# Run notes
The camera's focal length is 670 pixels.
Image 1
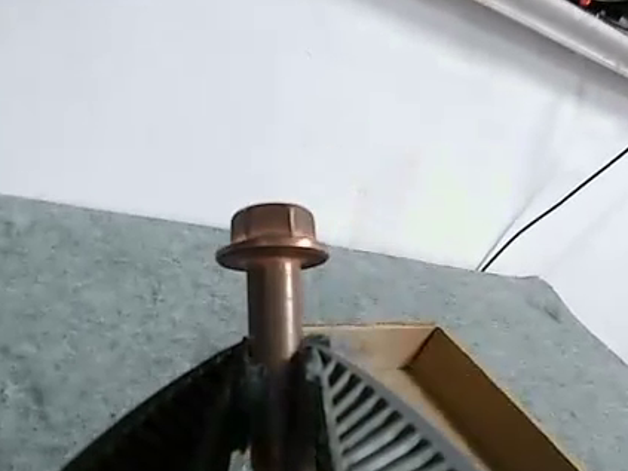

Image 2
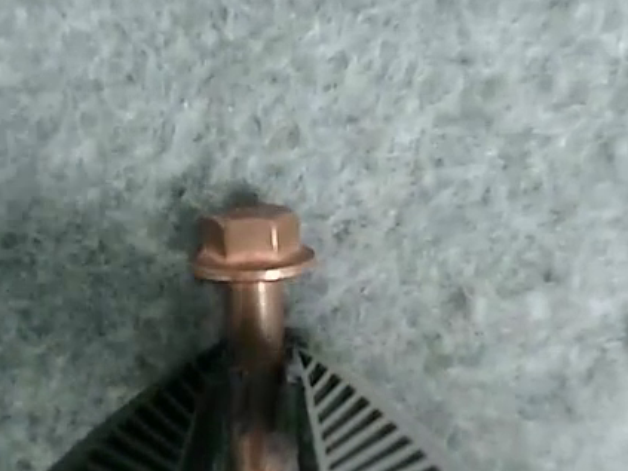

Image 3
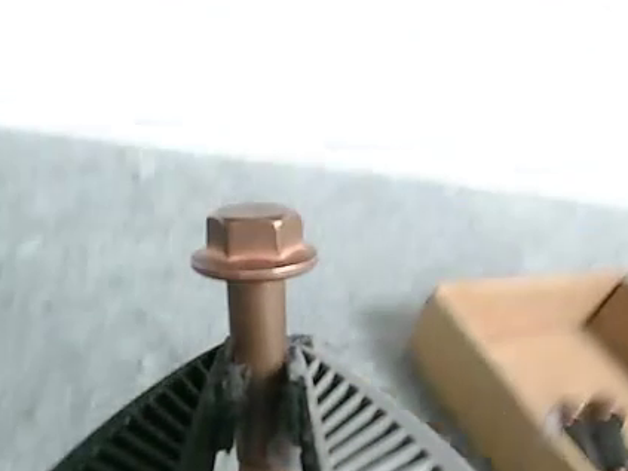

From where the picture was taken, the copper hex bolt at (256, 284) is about 10.8 cm away.
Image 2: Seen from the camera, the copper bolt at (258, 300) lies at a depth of 10.8 cm.
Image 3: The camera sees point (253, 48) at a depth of 42.5 cm.
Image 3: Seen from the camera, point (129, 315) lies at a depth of 30.0 cm.
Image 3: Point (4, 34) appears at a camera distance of 37.0 cm.
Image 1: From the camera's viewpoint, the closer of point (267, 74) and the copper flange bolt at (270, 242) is the copper flange bolt at (270, 242).
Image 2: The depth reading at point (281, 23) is 11.1 cm.
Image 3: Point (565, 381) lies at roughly 36.6 cm from the camera.
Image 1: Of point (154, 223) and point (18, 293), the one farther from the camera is point (154, 223).
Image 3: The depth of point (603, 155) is 59.2 cm.
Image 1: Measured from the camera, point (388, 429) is 10.0 cm away.
